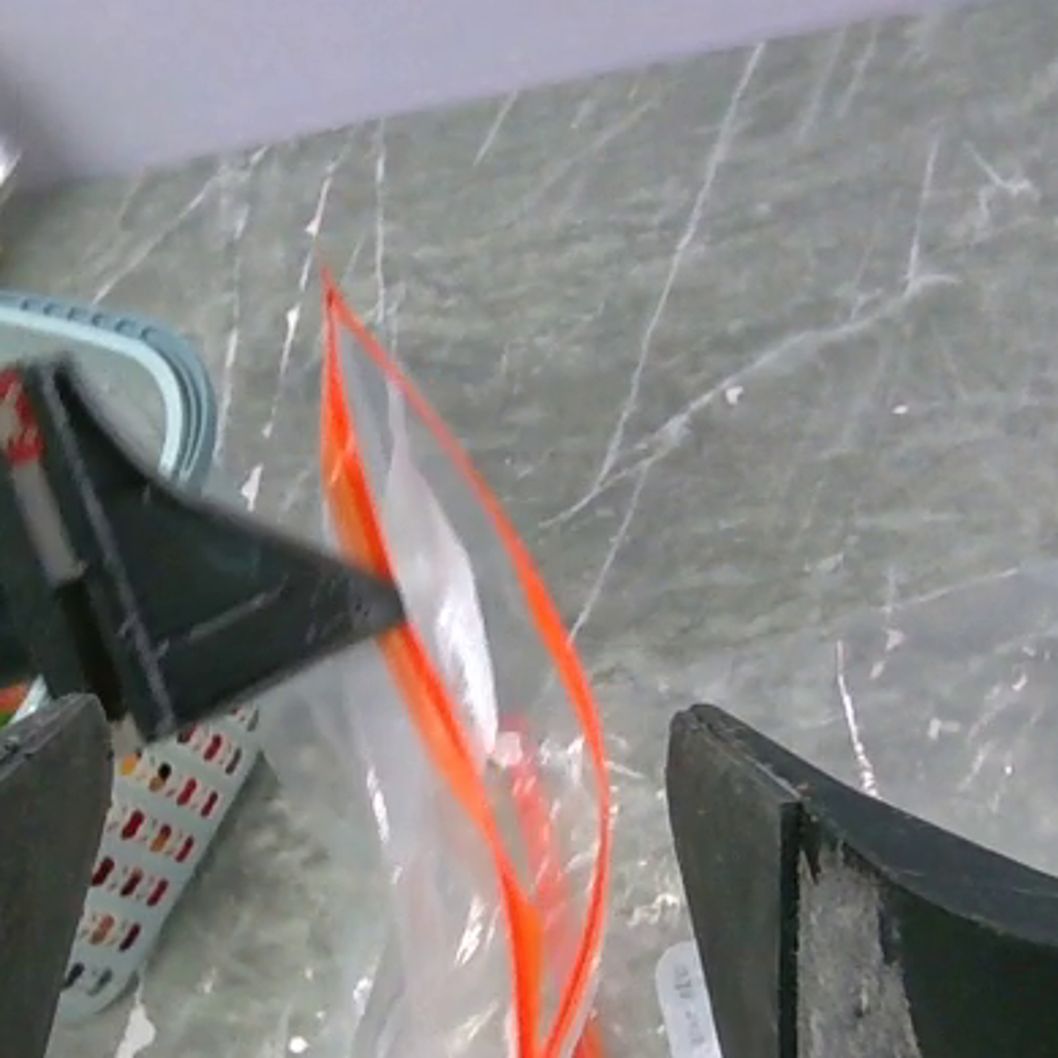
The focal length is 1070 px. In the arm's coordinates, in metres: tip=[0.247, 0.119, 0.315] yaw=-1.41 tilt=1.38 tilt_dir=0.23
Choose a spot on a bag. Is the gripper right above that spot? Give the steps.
Bag: pixel (450, 643)
Where the gripper would land: (702, 997)
Error right in the picture ~ -0.043 m
Error up in the picture ~ 0.081 m
Picture right, in the arm's axes = (cos(yaw), sin(yaw)) = (cos(-1.41), sin(-1.41)) = (0.160, -0.987)
Picture up, in the arm's axes = (-sin(yaw), cos(yaw)) = (0.987, 0.160)
Move = error right * picture right + error up * picture up = -0.043 * (0.160, -0.987) + 0.081 * (0.987, 0.160) = (0.073, 0.055) m
New position = tip + move = (0.247, 0.119) + (0.073, 0.055) = (0.320, 0.174) m
Length of the move = sqrt(0.073**2 + 0.055**2) = 0.091 m
Lined up (within 0.02 m)? 0.091 >= 0.02, so no
